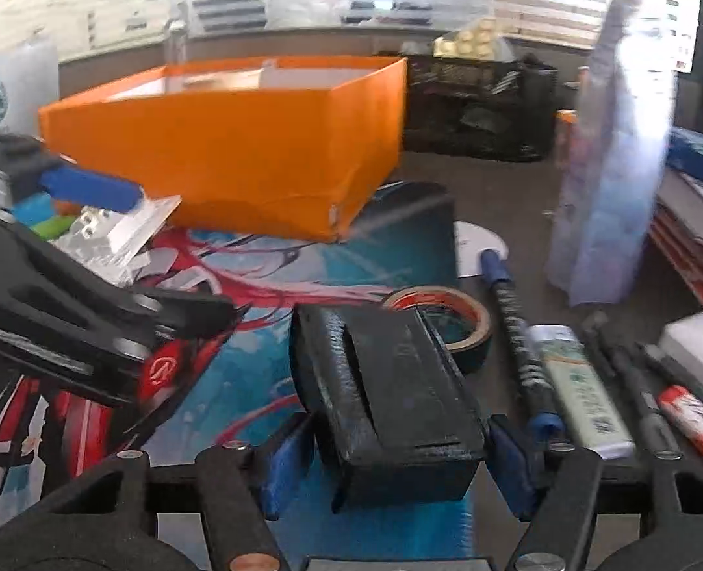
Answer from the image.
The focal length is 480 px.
Input: How far back from the lens is the spot at x=167, y=399? Give it in cm. Roughly is fine. Spell it out.
Output: Twenty centimetres.
Input: Estimate how far from the lens the spot at x=608, y=183 is. Give it in cm. Roughly is fine. Spell it out.
Output: Twenty-one centimetres.
Input: What's the depth of the black case @ x=388, y=392 in this frame? Give it in cm. Roughly is fine. Spell it out.
Output: Twelve centimetres.
Input: What's the camera depth reading for the spot at x=542, y=317? Give it in cm. Roughly is fine. Spell it out.
Output: Twenty-five centimetres.
Input: Find the distance between the spot at x=461, y=139 and the black case @ x=388, y=392. Give it in cm. Roughly is fine. Spell it out.
Output: Forty-three centimetres.
Input: Depth reading at the spot at x=687, y=115? Give it in cm. Roughly is fine. Spell it out.
Output: Forty-eight centimetres.
Input: Estimate how far the spot at x=167, y=399 lies from the spot at x=608, y=183 in the physical scene. Give it in cm. Roughly is fine. Spell it out.
Output: Twenty-three centimetres.
